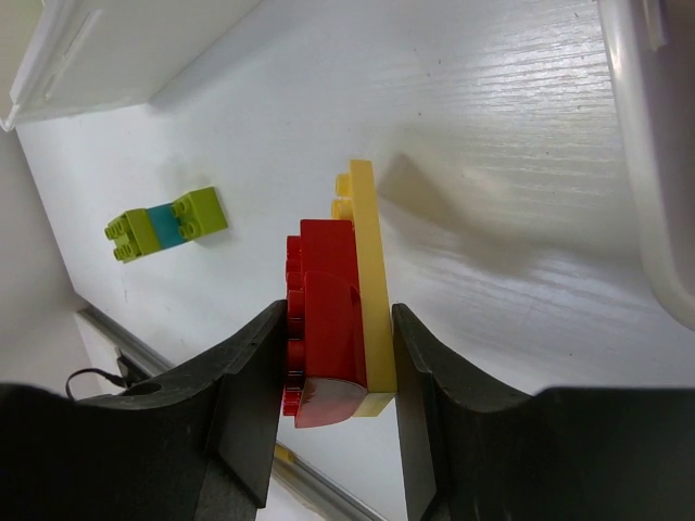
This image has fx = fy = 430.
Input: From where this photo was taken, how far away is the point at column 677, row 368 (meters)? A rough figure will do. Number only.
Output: 0.14
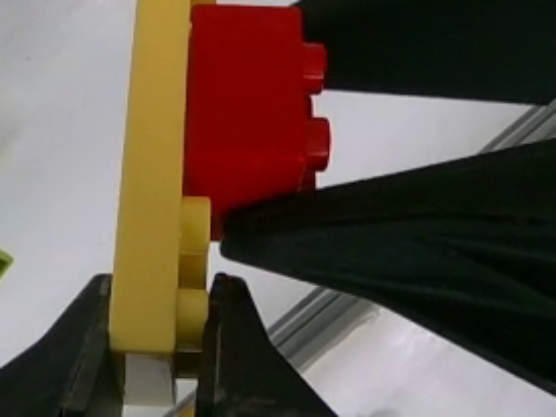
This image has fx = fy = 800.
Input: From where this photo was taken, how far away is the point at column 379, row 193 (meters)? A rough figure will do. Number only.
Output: 0.13
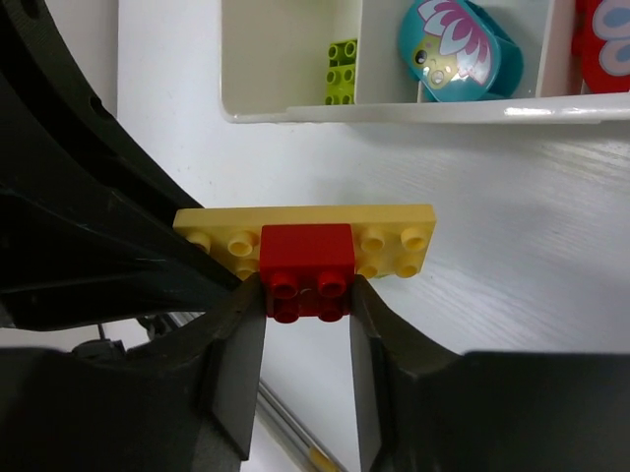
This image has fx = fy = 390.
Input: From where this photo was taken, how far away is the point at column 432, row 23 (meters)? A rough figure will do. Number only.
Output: 0.19
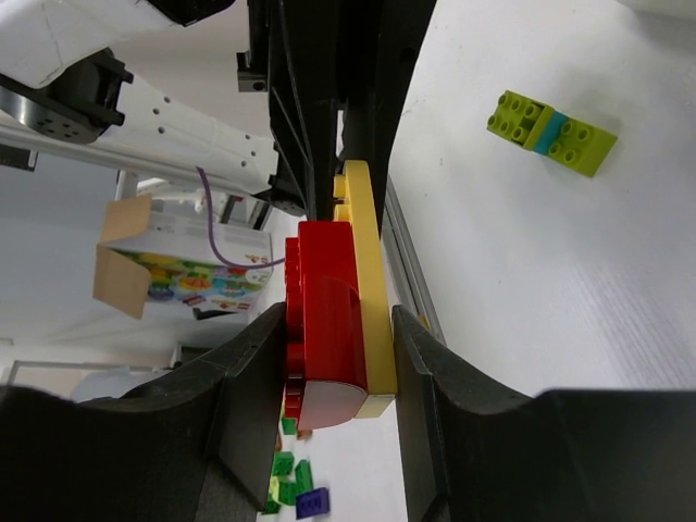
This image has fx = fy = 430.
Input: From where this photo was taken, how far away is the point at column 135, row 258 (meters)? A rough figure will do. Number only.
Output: 0.84
